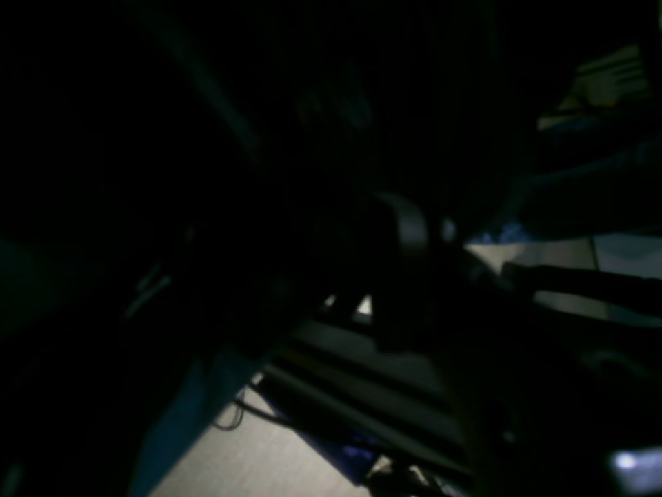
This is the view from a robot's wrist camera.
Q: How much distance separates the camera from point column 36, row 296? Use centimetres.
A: The depth is 7.9 centimetres.
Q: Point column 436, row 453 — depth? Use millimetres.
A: Close to 180 millimetres.
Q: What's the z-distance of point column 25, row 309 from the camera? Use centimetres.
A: About 7.8 centimetres from the camera.
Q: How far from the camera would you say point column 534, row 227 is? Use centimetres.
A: Looks like 87.3 centimetres.
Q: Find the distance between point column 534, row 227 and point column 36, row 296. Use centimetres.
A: About 95.3 centimetres.
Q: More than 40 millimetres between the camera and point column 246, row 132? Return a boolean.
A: true
